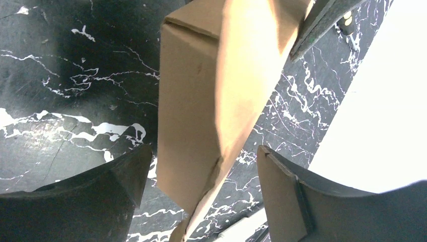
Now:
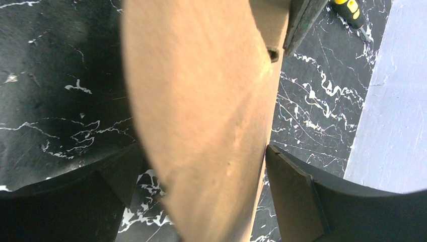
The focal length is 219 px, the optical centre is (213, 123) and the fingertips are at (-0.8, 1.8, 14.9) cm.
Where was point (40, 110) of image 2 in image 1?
[46, 46]
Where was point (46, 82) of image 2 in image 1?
[55, 21]
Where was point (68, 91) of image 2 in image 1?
[74, 34]
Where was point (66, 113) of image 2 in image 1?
[69, 54]
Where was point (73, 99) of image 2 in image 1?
[77, 43]
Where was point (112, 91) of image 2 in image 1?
[113, 43]
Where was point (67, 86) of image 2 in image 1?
[74, 30]
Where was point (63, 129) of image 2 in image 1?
[64, 69]
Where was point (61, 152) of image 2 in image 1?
[59, 90]
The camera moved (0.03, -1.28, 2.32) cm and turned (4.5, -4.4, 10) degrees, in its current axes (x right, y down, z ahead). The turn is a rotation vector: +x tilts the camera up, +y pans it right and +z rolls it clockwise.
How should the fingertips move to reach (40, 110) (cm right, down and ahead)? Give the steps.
Same point in image 1: (46, 46)
Lens distortion: small
Without the rotation = (46, 46) rotated by (-4.5, 4.4, -10) degrees = (65, 95)
Parallax in x = 65 − 40 = 25 px
Pixels from centre = 65 − 213 = -148 px
Depth = (focal length × move right − pixels from centre × move ahead) ÷ parallax = (219 × 0.03 − (-148) × 2.32) ÷ 25 = (6.57 − (-343.36)) ÷ 25 = 349.93 ÷ 25 = 14.0 cm
Right of the camera = (x − centre x) × depth ÷ focal length = (40 − 213) × 14.0 ÷ 219 = -11.1 cm
Down from the camera = (y − centre y) × depth ÷ focal length = (110 − 123) × 14.0 ÷ 219 = -0.8 cm
Offset = (right, down, depth) − fingertips = (-11.1, -0.8, 14.0) − (-0.8, 1.8, 14.9) = (-10.3, -2.6, -0.9) cm
If I closed now, would that point be between the fingertips? no
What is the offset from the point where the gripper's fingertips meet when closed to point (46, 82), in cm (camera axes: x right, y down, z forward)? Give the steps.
Same point in image 1: (55, 21)
Lens distortion: small
Without the rotation = (55, 21) rotated by (-4.5, 4.4, -10) degrees = (71, 71)
Parallax in x = 71 − 46 = 25 px
Pixels from centre = 71 − 213 = -142 px
Depth = (focal length × move right − pixels from centre × move ahead) ÷ parallax = (219 × 0.03 − (-142) × 2.32) ÷ 25 = (6.57 − (-329.44)) ÷ 25 = 336.01 ÷ 25 = 13.4 cm
Right of the camera ≈ -10.4 cm
Down from the camera ≈ -2.5 cm
Offset = (right, down, depth) − fingertips = (-10.4, -2.5, 13.4) − (-0.8, 1.8, 14.9) = (-9.6, -4.3, -1.5) cm
If I closed now, would that point be between the fingertips? no
